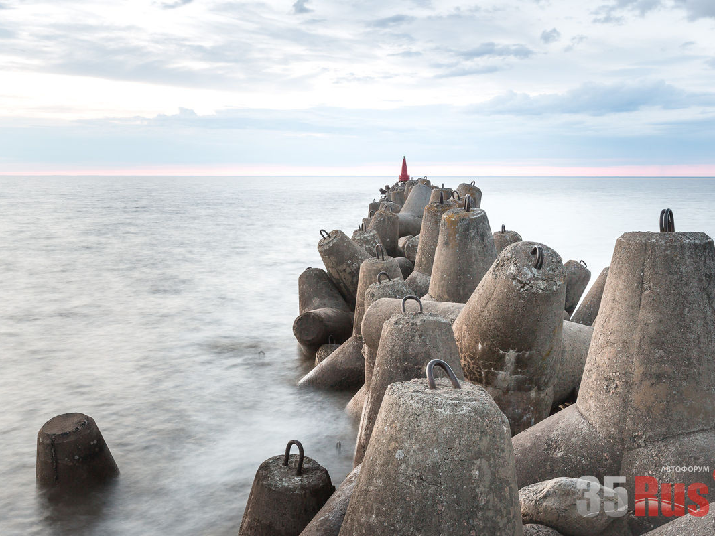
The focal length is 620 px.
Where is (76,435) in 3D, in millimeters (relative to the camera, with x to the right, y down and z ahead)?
(-2077, 1242, 4561)

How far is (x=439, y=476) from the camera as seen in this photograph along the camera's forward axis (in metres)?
2.05

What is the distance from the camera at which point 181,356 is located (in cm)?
921

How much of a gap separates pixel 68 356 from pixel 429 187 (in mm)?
8415

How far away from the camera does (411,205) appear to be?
13925 mm

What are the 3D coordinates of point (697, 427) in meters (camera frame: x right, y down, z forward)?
(1.55, 0.72, 2.86)

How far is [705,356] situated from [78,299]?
43.7 feet

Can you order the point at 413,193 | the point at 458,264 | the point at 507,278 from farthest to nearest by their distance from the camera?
the point at 413,193
the point at 458,264
the point at 507,278

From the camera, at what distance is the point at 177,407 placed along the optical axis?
276 inches

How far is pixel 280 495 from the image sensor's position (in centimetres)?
331

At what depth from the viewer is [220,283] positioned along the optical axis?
51.6ft

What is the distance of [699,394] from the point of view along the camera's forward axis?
285 cm

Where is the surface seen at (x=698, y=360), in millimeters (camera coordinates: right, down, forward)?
(1541, 420, 2844)

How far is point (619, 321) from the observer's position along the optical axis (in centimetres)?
297

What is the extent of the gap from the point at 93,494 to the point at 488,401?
381 centimetres

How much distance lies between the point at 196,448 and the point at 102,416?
1594mm

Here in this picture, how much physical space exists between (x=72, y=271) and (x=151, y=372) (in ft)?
34.8

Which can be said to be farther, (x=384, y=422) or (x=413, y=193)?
(x=413, y=193)

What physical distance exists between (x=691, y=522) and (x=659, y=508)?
0.73 metres

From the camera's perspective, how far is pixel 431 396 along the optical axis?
2.11 meters

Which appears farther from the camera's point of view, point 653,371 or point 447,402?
point 653,371

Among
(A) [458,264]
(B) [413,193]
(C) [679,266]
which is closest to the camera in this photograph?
(C) [679,266]

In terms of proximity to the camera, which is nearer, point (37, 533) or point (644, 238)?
point (644, 238)
